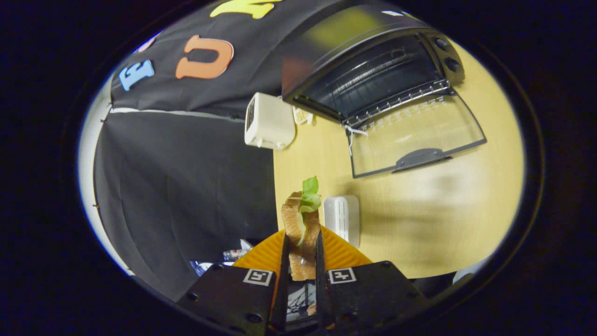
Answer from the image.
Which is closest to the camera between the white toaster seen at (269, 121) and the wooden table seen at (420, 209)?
wooden table
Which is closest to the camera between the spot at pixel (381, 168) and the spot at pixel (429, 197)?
spot at pixel (429, 197)
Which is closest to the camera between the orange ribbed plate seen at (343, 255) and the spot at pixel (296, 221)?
orange ribbed plate seen at (343, 255)
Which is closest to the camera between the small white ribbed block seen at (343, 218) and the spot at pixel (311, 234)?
spot at pixel (311, 234)
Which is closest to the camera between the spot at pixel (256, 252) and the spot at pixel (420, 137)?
spot at pixel (256, 252)
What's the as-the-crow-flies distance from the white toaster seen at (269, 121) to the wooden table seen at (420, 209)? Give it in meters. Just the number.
0.474
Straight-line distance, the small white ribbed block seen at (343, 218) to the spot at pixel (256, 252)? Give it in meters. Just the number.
0.213
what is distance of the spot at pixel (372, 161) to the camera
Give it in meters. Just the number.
0.300
